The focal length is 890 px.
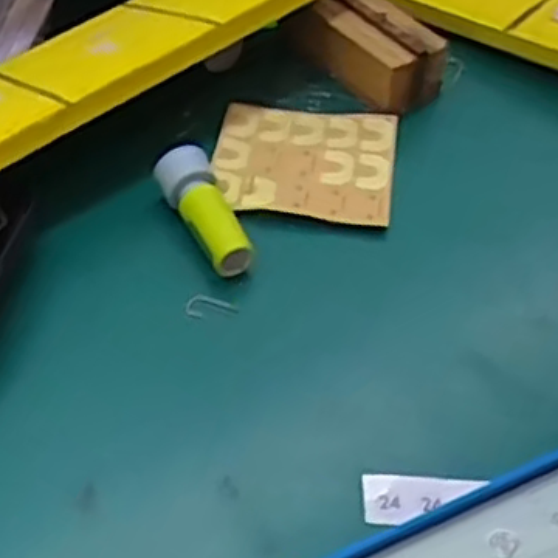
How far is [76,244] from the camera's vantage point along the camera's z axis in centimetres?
39.0

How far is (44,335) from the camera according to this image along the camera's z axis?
0.354 m

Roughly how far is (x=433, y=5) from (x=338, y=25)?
69 mm

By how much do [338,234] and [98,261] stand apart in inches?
4.16

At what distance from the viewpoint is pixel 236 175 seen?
41.1cm

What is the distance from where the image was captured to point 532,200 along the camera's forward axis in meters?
0.424

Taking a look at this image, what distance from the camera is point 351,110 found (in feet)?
1.495

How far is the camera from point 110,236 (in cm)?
39.4

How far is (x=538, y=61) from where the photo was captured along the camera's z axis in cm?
47.4

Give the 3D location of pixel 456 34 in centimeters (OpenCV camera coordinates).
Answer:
(9.6, -13.2, 49.3)

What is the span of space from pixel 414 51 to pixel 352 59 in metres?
0.032

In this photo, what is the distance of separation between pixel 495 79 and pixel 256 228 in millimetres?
171

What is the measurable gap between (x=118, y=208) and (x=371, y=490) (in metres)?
0.177

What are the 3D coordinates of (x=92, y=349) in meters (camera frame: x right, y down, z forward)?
(-0.076, 0.029, 0.356)

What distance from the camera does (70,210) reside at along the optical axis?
401 millimetres

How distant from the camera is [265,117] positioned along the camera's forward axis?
0.443 metres

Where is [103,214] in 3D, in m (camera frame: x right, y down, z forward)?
(-0.080, -0.029, 0.402)
